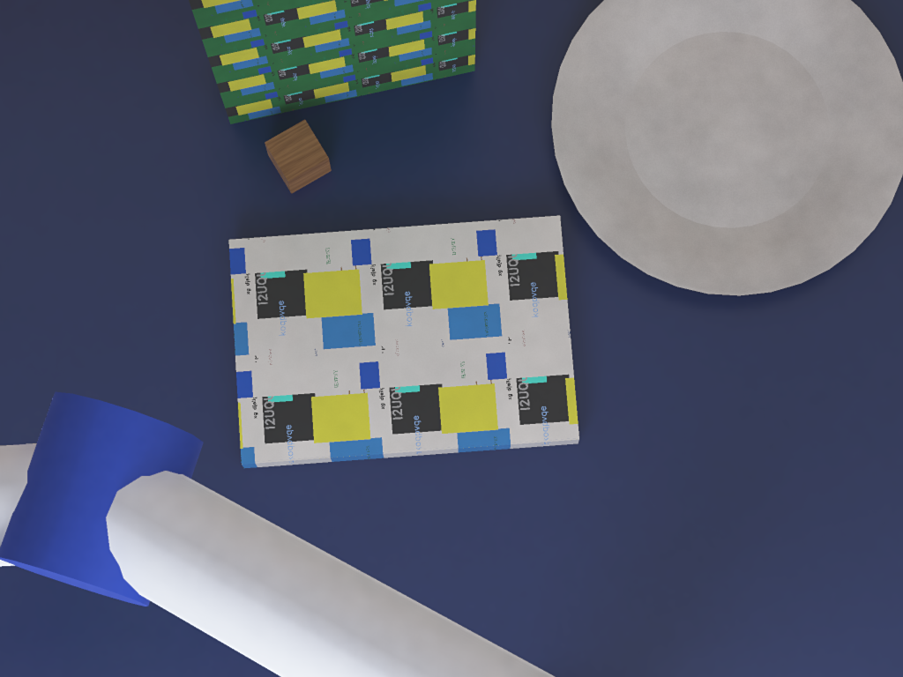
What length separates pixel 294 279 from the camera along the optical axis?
1689 mm

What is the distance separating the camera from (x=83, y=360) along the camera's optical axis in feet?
5.573

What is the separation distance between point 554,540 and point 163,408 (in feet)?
0.992

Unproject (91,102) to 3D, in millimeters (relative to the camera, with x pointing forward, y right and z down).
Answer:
(1739, -272, -178)

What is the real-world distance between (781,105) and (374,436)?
1.304 feet

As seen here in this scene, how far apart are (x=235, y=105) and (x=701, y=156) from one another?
13.77 inches

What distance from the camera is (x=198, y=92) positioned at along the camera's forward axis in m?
1.740

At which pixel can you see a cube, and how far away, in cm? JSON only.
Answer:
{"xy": [298, 156], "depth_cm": 169.3}

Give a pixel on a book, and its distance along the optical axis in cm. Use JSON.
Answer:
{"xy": [402, 342], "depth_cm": 167.9}

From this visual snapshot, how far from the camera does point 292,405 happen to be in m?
1.670

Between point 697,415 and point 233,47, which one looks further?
point 697,415

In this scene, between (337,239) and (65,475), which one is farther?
(337,239)

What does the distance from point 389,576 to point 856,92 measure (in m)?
0.503

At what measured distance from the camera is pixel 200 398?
1693 mm

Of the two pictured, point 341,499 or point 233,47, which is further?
point 341,499

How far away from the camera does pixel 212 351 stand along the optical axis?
66.92 inches

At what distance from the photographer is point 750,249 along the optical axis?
5.589 ft

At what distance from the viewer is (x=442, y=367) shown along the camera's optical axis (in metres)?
1.675

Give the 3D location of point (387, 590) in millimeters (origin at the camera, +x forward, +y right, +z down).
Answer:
(1207, -34, 132)
